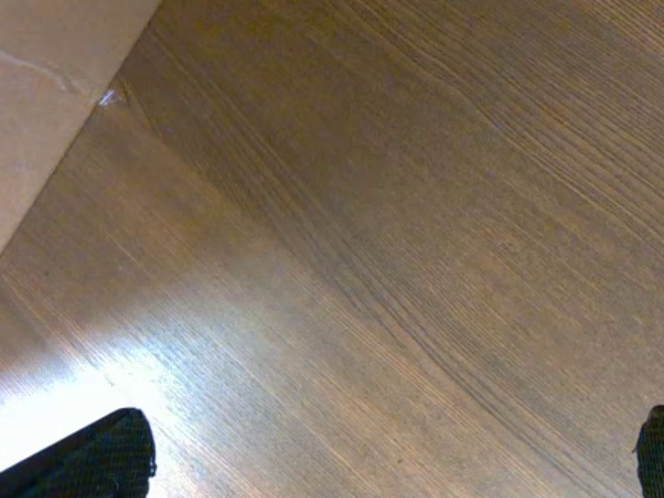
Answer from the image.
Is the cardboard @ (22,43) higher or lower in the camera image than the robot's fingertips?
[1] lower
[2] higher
2
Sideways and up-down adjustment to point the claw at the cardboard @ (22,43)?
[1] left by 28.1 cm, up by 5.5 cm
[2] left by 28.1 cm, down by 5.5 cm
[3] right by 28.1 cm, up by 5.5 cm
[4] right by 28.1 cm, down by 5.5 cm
1
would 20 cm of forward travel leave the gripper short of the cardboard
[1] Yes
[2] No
1
